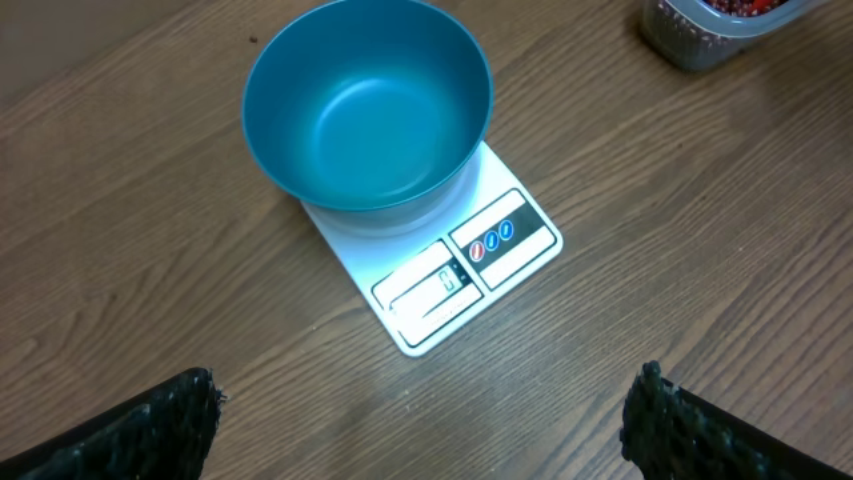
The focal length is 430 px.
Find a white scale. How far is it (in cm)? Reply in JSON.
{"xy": [436, 260], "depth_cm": 33.2}
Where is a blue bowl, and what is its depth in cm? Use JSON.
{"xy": [368, 94], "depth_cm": 35.6}
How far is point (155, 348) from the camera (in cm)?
34.3
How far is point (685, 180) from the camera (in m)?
0.365
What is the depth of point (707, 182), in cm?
36.3
